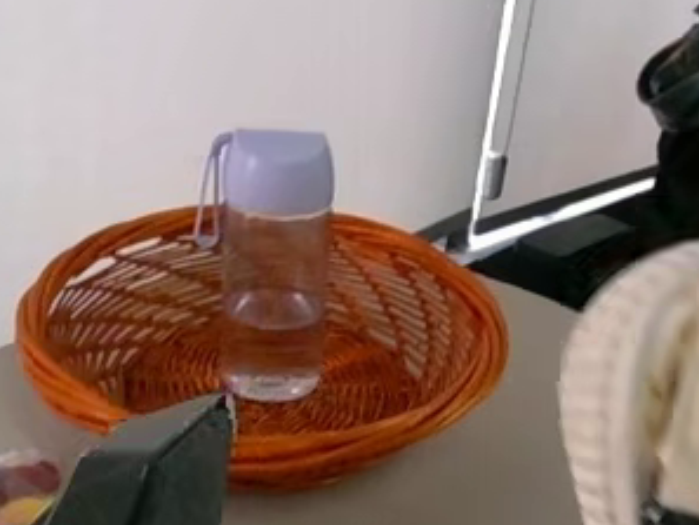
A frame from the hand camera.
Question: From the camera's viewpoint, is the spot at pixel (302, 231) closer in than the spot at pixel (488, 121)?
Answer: yes

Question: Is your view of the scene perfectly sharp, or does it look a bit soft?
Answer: It looks a bit soft, with fine details slightly blurred.

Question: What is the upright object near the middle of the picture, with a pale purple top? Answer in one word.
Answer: Bottle

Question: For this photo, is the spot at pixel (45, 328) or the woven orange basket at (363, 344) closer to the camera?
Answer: the spot at pixel (45, 328)

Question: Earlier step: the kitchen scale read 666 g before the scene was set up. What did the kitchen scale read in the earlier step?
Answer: The kitchen scale read 666 g.

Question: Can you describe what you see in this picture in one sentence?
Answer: A clear bottle with a lavender lid, partly filled with liquid, stands in a woven orange-brown basket on a greyish surface, with a pale wall behind and parts of other objects at the edges.

